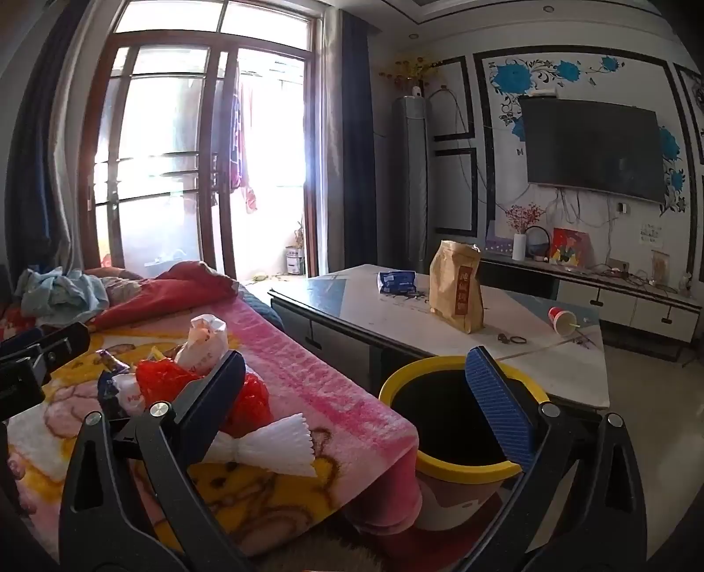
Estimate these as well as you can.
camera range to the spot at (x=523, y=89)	1.53 meters
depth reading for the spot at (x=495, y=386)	0.08 meters
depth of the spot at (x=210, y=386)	0.08 meters
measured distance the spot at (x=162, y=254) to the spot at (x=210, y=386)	1.83 meters
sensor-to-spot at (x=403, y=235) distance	2.34 meters
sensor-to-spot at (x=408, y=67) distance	2.07 meters
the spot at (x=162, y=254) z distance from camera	1.45 meters
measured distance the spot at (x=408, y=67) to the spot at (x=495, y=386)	3.00 meters
